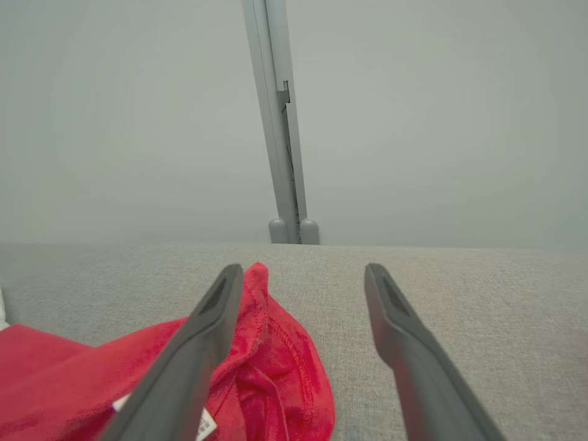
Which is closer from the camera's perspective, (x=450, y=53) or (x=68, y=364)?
(x=68, y=364)

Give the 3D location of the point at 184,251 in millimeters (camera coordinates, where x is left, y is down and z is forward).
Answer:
(126, 35, 347)

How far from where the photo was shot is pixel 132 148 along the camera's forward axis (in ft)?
2.206

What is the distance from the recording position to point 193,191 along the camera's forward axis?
68.8cm

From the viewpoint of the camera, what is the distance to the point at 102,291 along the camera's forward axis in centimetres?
27.9

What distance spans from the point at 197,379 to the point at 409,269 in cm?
24.0

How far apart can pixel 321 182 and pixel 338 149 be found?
73 millimetres

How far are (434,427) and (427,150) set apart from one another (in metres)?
0.541

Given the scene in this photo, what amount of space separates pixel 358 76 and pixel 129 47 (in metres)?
0.420

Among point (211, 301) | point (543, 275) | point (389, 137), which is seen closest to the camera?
point (211, 301)

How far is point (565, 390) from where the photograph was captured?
0.152m

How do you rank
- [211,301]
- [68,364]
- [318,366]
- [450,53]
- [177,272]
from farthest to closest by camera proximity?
1. [450,53]
2. [177,272]
3. [318,366]
4. [68,364]
5. [211,301]

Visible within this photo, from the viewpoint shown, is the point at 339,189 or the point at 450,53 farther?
the point at 339,189

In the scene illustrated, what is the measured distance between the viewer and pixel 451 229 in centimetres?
58.3

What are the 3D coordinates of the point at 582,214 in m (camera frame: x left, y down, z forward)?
(-0.499, -0.011, 0.510)

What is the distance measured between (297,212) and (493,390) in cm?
53.9

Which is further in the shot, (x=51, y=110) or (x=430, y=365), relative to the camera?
(x=51, y=110)

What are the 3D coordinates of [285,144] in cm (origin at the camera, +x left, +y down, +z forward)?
(1.7, -14.9, 60.7)

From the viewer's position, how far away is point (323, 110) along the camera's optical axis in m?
0.546

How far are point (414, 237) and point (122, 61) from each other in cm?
65.6

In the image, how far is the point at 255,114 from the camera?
58.1 centimetres

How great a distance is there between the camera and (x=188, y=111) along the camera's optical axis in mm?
608

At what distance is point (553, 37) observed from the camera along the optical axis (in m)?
0.422
